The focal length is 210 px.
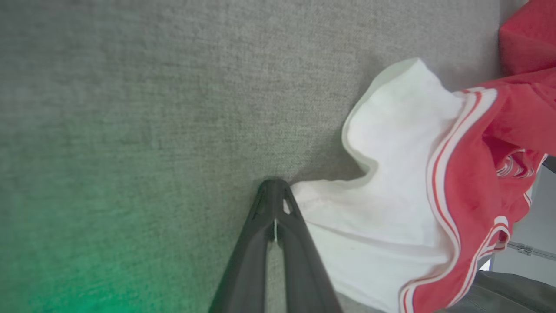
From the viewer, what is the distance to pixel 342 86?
10.2 cm
